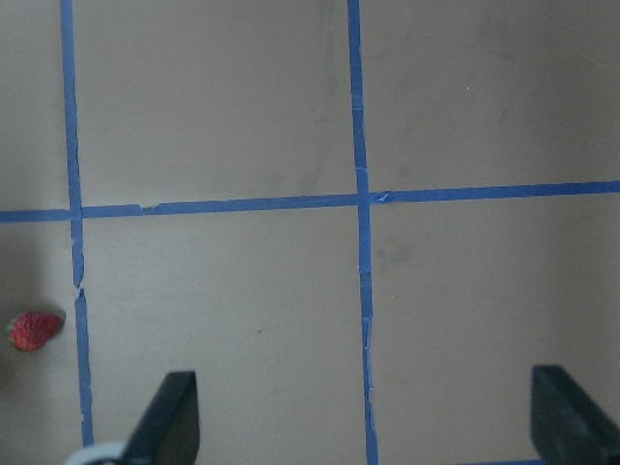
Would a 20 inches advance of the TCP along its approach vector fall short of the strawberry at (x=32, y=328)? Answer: nope
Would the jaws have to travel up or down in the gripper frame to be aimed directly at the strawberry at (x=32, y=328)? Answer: down
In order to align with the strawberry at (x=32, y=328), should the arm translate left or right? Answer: left
